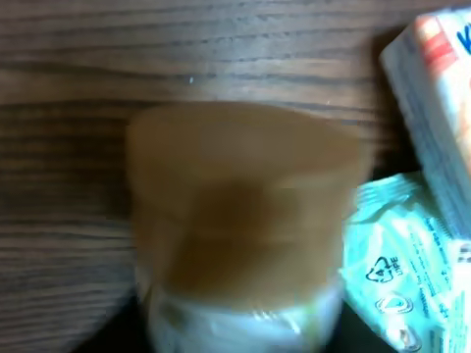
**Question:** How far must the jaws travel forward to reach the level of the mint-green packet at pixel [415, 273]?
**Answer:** 0.015 metres

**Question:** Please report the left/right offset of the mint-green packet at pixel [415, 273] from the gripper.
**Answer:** right 0.065 metres

